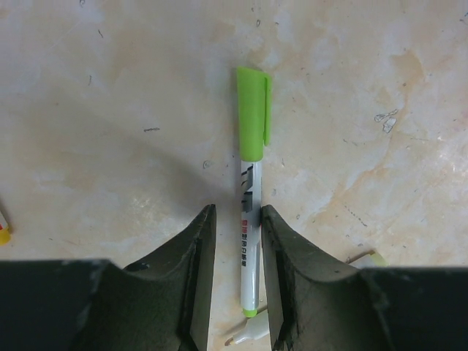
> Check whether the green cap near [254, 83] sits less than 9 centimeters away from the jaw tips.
Yes.
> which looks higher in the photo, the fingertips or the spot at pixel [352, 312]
The fingertips are higher in the photo.
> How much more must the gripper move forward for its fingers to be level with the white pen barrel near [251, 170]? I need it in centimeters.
It's 1.1 centimeters.
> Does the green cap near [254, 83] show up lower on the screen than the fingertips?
No.
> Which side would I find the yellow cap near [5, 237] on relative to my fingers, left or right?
From what I can see, left.
